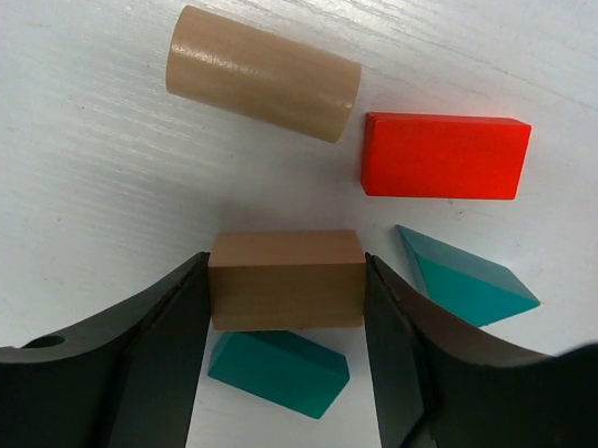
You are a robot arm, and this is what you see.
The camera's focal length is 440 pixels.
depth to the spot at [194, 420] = 189 millimetres
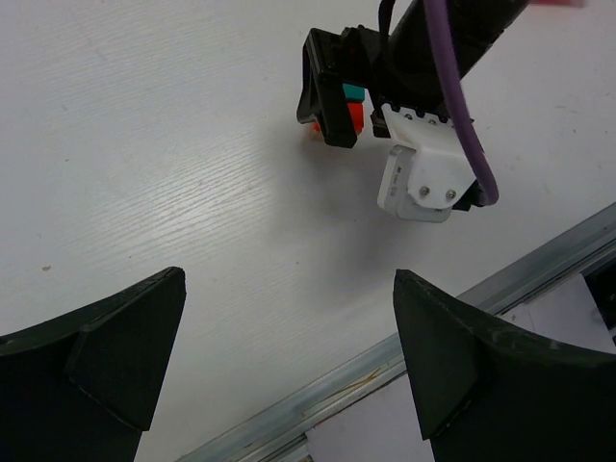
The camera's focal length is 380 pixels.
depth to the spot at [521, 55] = 484 millimetres
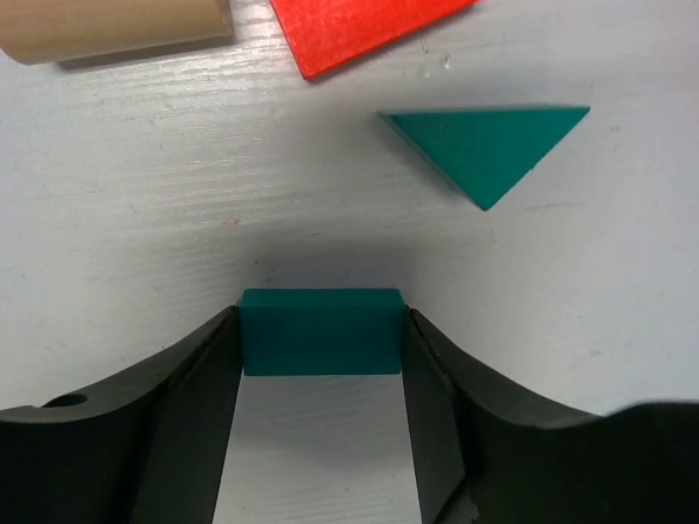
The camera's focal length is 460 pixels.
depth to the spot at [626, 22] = 127 millimetres
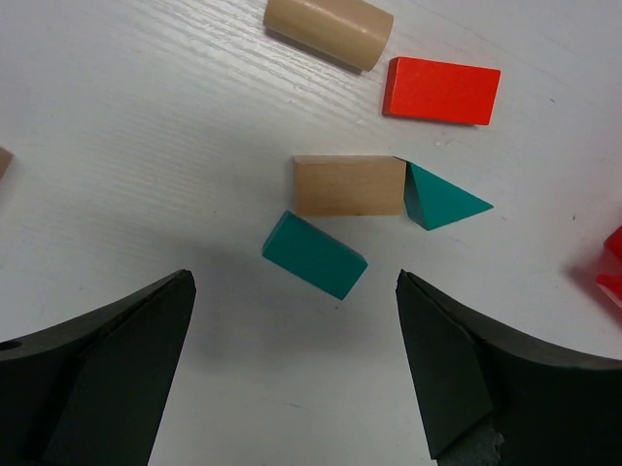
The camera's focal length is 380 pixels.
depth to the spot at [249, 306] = 211 millimetres
